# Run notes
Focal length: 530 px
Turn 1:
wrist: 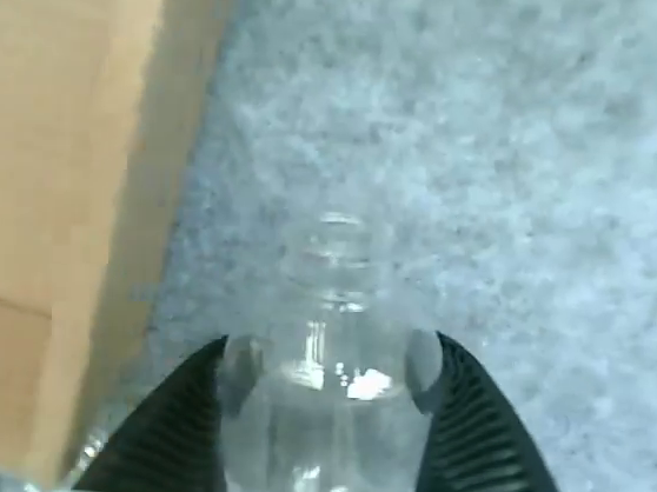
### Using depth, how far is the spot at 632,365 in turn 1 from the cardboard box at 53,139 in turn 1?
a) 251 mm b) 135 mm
b) 135 mm

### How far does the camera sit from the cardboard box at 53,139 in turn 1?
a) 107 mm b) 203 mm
a) 107 mm

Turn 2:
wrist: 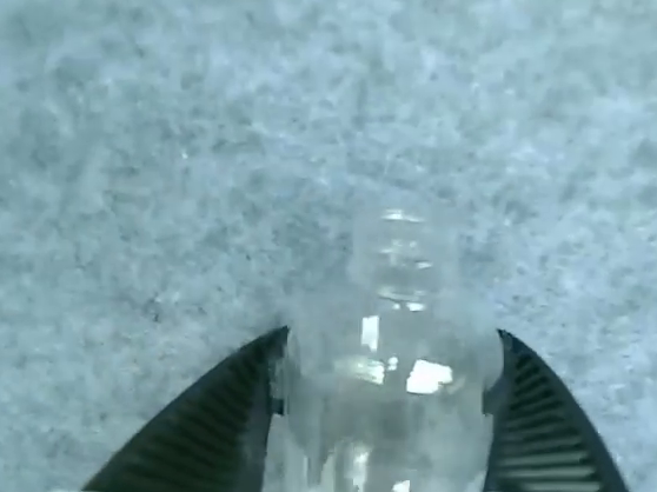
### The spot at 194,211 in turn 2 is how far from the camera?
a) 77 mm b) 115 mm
b) 115 mm

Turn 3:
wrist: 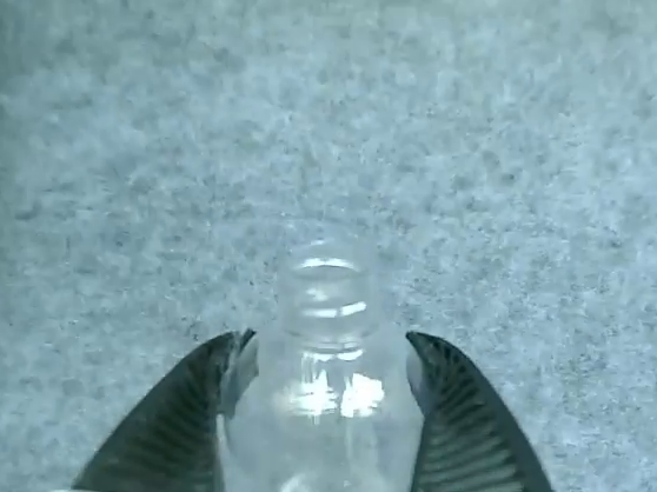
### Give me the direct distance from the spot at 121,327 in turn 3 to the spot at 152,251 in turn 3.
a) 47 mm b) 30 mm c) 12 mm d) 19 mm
b) 30 mm

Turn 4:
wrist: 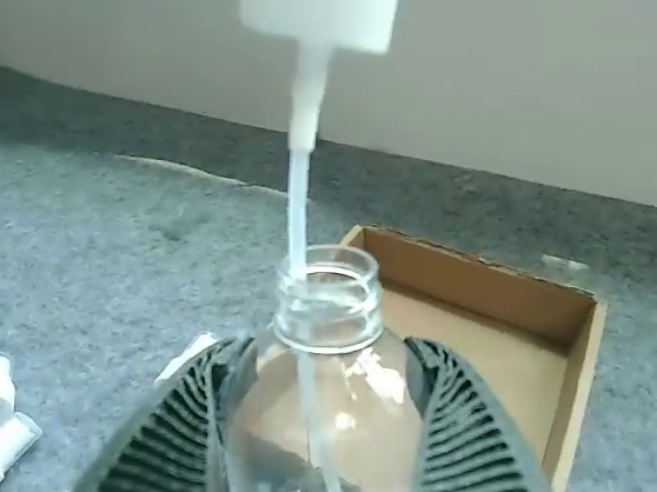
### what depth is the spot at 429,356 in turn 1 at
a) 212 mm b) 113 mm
b) 113 mm

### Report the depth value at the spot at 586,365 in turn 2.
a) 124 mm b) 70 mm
a) 124 mm

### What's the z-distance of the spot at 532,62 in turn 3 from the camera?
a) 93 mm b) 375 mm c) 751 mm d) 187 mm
d) 187 mm

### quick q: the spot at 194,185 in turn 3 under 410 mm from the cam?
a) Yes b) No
a) Yes

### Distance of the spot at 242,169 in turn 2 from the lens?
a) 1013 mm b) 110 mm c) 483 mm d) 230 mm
b) 110 mm

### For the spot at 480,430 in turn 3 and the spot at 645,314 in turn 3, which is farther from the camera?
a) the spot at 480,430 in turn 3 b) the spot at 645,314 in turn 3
b) the spot at 645,314 in turn 3

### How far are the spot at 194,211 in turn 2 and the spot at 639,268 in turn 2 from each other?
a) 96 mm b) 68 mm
a) 96 mm

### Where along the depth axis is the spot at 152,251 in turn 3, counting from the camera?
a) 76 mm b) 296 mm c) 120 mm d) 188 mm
d) 188 mm

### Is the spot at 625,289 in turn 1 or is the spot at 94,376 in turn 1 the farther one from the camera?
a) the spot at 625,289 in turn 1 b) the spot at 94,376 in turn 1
a) the spot at 625,289 in turn 1

